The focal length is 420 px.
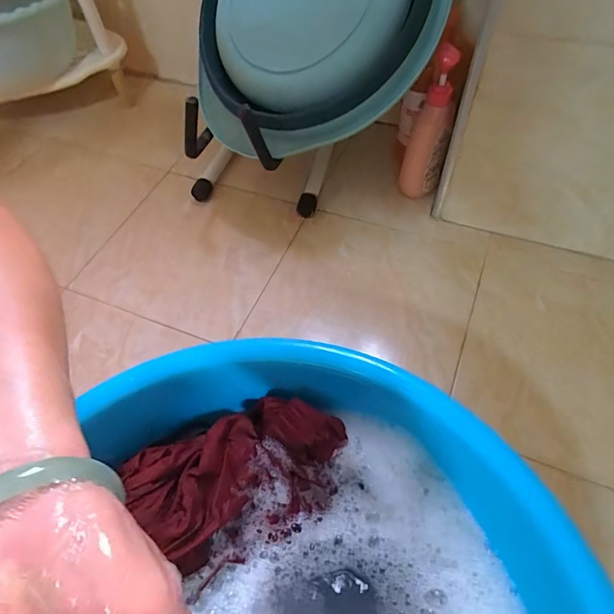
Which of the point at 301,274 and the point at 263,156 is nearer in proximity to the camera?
the point at 263,156

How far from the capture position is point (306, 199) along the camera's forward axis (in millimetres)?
721

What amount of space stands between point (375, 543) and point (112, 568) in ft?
0.903

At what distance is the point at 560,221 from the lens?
620mm

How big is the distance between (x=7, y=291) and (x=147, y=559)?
0.160 meters

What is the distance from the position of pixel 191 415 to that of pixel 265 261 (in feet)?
1.033

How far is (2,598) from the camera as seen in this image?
0.147m

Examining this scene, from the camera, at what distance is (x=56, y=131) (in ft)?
2.903

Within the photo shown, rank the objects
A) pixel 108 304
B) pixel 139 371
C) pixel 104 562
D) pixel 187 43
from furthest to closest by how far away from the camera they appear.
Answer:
pixel 187 43, pixel 108 304, pixel 139 371, pixel 104 562

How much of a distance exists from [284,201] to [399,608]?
1.985 feet

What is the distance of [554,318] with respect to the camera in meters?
0.586

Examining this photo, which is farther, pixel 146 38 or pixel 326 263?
pixel 146 38

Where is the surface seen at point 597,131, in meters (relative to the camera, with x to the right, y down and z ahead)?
(0.354, -0.214, 0.511)

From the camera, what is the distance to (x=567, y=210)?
0.605 m

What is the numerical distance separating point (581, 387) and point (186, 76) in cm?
98.2

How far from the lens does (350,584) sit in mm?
354

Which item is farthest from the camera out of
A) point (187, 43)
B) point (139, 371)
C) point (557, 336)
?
point (187, 43)

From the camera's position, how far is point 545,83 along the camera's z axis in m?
0.490

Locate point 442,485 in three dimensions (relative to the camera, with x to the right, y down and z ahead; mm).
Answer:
(121, 161, 377)

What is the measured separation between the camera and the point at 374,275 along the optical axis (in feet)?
2.114

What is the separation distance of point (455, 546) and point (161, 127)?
0.914m

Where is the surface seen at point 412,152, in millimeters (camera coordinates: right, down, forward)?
(176, -259, 703)

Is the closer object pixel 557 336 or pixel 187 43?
pixel 557 336
